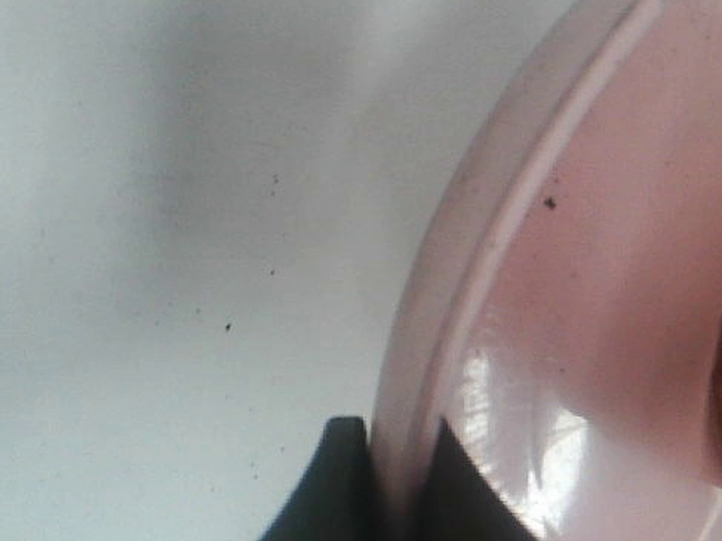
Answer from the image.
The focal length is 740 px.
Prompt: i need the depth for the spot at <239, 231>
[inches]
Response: 7.3 in

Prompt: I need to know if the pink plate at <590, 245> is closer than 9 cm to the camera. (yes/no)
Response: No

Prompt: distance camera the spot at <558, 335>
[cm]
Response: 11.9 cm

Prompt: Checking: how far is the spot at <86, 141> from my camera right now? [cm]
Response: 16.2 cm

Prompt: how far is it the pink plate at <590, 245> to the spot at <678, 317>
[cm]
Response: 2.6 cm

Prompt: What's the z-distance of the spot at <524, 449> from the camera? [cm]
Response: 12.2 cm

